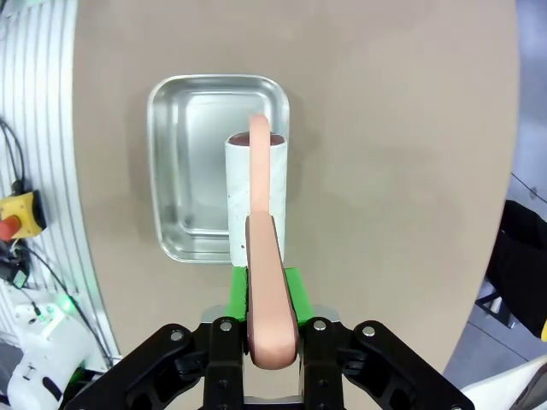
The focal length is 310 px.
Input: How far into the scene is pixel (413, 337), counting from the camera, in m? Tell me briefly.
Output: Pixel (413, 337) is at a depth of 0.455 meters.
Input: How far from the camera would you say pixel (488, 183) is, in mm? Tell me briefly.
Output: Pixel (488, 183) appears at a camera distance of 373 millimeters.
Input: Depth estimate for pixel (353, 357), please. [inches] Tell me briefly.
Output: Seen from the camera, pixel (353, 357) lies at a depth of 3.8 inches.
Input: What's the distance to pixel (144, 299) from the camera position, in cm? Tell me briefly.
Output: Along the camera's viewing axis, pixel (144, 299) is 38.9 centimeters out.
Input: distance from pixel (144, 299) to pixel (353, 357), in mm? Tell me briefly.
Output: The distance of pixel (144, 299) from pixel (353, 357) is about 363 millimeters.
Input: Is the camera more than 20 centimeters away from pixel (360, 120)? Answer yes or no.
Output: yes
